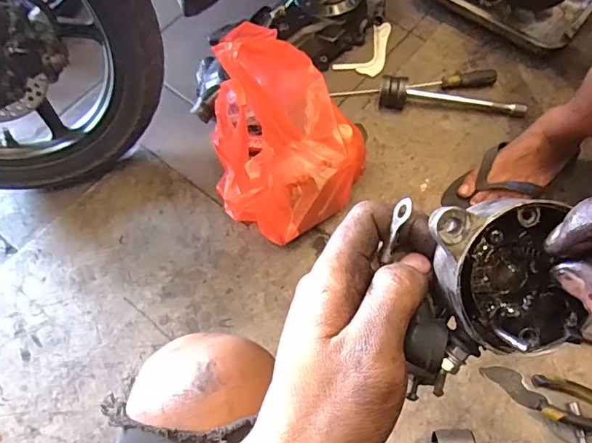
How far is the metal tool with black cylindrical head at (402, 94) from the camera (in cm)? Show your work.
Edge pixels: (379, 91), (527, 109)
Actual size: about 27.4 cm
Size in pixels = sqrt((527 - 379)^2 + (109 - 91)^2) = 149 px
Focal length: about 470 px
Depth = focal length * actual size / size in pixels = 470 * 27.4 / 149 = 86.4 cm
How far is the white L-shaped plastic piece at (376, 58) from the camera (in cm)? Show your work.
Edge pixels: (334, 71), (387, 22)
Actual size: about 14.4 cm
Size in pixels = sqrt((387 - 334)^2 + (71 - 22)^2) = 72 px
Depth = focal length * actual size / size in pixels = 470 * 14.4 / 72 = 94.0 cm
